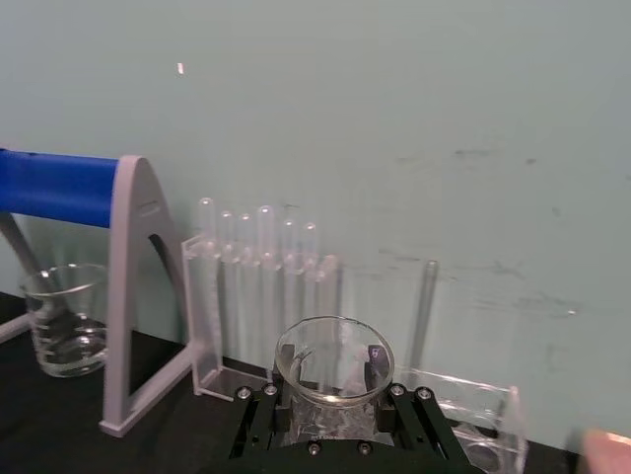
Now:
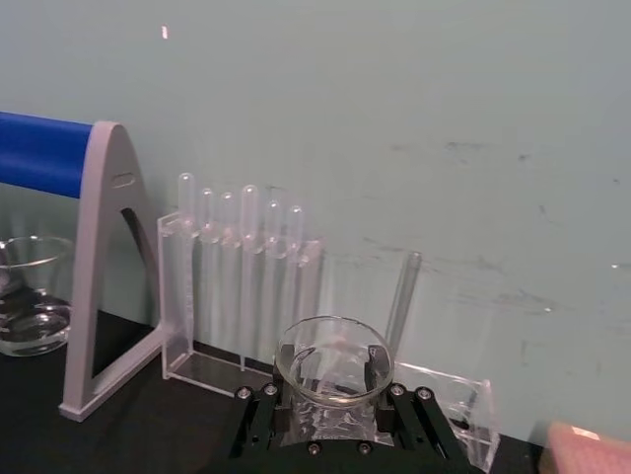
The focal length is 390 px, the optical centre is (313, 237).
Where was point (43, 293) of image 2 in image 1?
[83, 317]
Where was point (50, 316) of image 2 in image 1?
[90, 338]
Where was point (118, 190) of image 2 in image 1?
[145, 217]
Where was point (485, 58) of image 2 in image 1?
[484, 67]
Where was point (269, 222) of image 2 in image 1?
[286, 240]
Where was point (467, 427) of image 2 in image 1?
[497, 435]
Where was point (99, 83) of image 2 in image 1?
[124, 120]
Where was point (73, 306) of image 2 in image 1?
[109, 326]
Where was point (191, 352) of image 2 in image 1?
[221, 368]
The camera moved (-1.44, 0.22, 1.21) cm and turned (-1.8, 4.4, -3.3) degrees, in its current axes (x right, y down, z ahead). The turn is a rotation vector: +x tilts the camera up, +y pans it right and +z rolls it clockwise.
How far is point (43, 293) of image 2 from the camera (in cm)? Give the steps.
Match in image 1: (83, 317)
Lens distortion: small
With the camera's turn undone = (83, 317) rotated by (1.8, -4.4, 3.3) degrees = (38, 293)
Disparity in x = 38 - 43 = -5 px, too small to triangulate
Estimated depth ≈ 43.3 cm
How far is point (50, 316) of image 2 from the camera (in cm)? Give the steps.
Match in image 1: (90, 338)
Lens distortion: small
With the camera's turn undone = (90, 338) rotated by (1.8, -4.4, 3.3) degrees = (45, 315)
Disparity in x = 45 - 50 = -5 px, too small to triangulate
Estimated depth ≈ 44.8 cm
